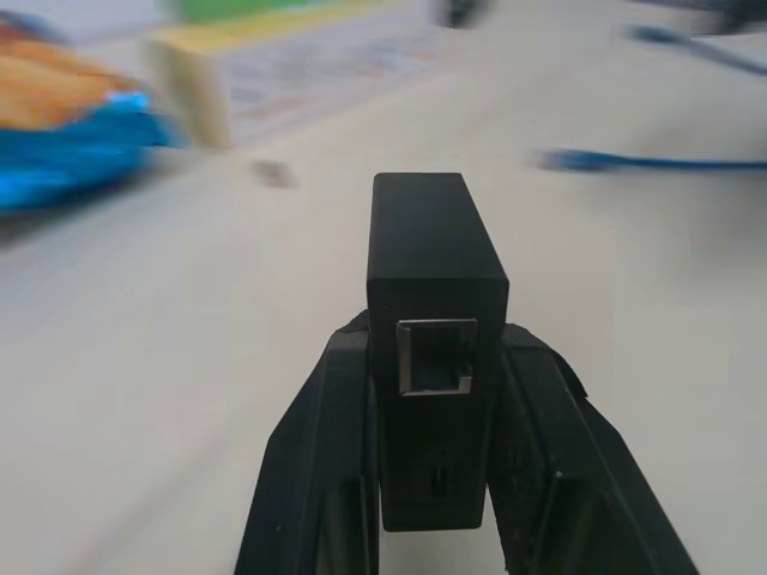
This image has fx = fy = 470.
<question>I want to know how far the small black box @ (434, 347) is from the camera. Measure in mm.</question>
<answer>69 mm.</answer>
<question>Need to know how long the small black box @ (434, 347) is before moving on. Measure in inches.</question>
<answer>2.8 in.</answer>
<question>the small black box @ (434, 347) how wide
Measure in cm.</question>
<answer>1.9 cm.</answer>
